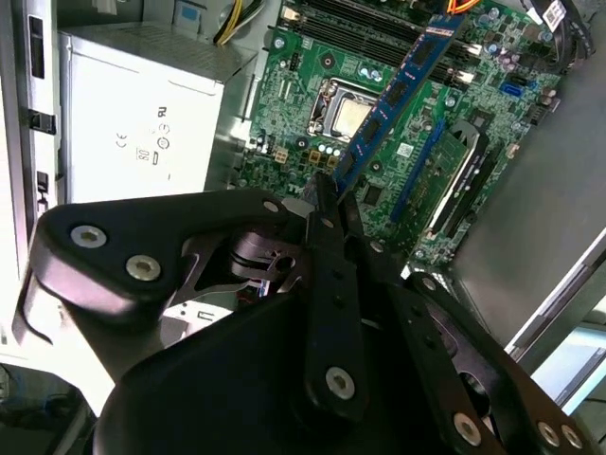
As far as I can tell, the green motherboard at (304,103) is 334 mm from the camera.
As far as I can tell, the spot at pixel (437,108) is 333 mm from the camera.
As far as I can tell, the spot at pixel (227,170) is 342 mm from the camera.
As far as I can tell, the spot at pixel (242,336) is 74 mm from the camera.
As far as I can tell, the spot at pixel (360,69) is 316 mm from the camera.
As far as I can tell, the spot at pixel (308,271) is 95 mm from the camera.
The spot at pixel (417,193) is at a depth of 340 mm.
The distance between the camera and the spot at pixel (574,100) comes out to 297 mm.
